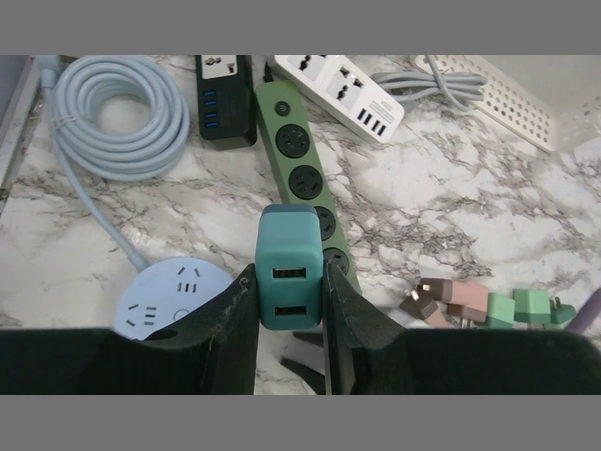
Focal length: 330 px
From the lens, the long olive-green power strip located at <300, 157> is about 34.7 cm away.
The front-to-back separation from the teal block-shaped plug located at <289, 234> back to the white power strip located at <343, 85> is 21.3 cm.
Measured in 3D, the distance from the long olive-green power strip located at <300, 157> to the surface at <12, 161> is 25.9 cm.
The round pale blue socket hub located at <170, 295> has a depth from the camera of 29.3 cm.
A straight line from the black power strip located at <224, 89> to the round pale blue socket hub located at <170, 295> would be 19.9 cm long.
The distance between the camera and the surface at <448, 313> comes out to 41.3 cm.
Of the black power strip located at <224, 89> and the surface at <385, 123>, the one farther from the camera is the surface at <385, 123>.
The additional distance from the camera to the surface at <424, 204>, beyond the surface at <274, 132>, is 8.3 cm.
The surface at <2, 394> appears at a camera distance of 3.1 cm.
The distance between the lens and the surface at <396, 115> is 37.6 cm.
